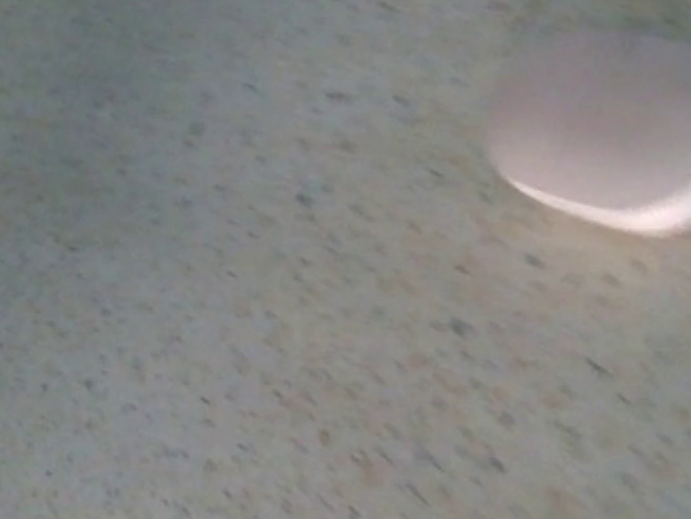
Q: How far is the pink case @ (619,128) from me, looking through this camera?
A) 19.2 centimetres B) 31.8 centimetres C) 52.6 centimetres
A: A
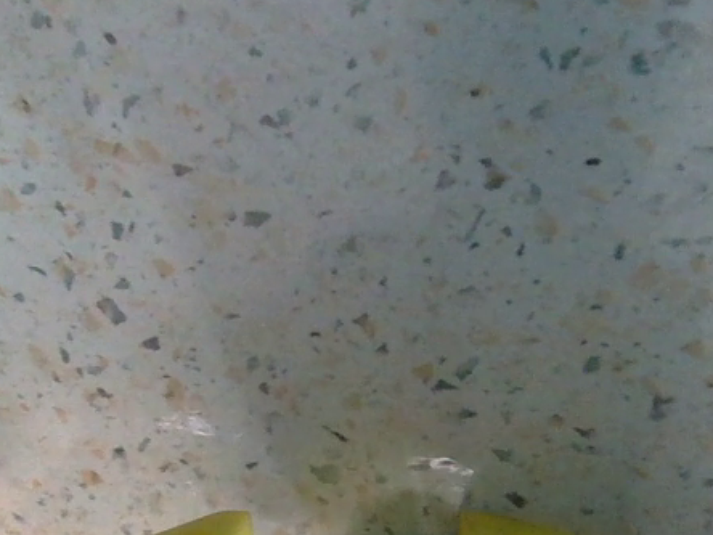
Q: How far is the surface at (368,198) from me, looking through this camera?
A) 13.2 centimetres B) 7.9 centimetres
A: B
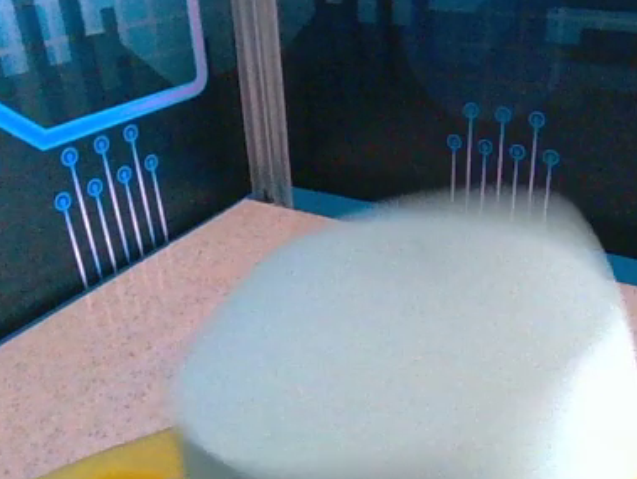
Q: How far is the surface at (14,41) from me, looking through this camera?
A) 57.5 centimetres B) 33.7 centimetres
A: A
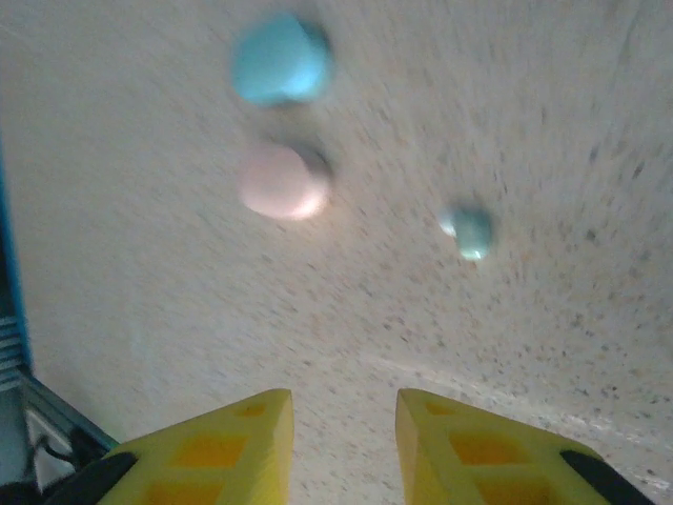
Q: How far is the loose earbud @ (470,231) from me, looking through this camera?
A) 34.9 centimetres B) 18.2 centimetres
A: B
